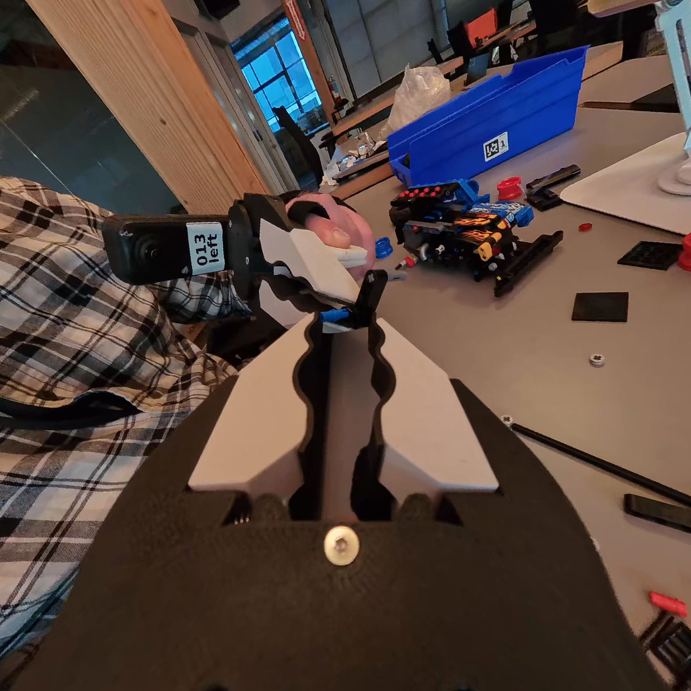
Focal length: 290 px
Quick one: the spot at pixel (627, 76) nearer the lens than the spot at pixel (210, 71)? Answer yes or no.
Yes.
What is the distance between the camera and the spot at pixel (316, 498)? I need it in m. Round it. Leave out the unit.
0.2
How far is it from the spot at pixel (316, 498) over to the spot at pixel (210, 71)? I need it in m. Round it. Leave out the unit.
5.7
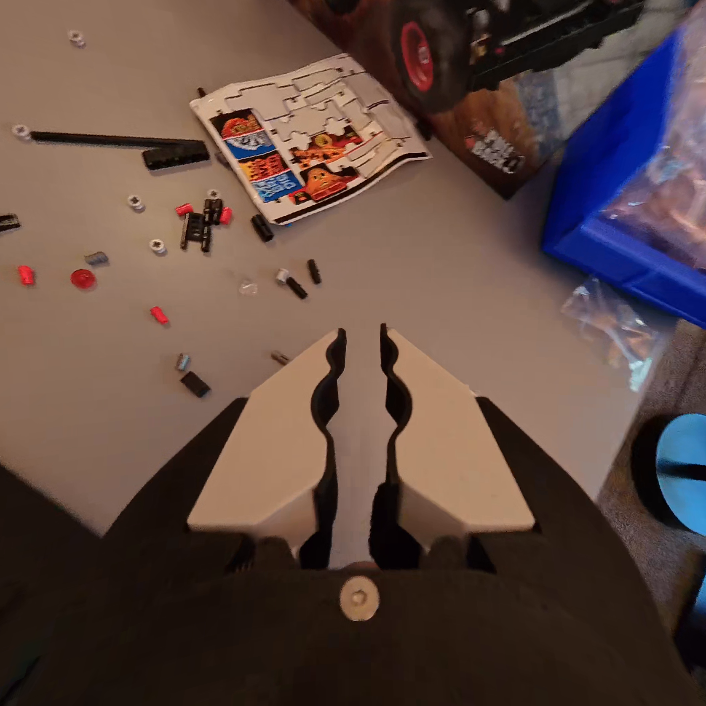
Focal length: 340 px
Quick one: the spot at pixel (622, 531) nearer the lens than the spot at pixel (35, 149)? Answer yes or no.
No.
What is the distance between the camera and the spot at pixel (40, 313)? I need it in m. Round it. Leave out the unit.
0.2
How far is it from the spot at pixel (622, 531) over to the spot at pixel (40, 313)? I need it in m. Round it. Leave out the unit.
1.4
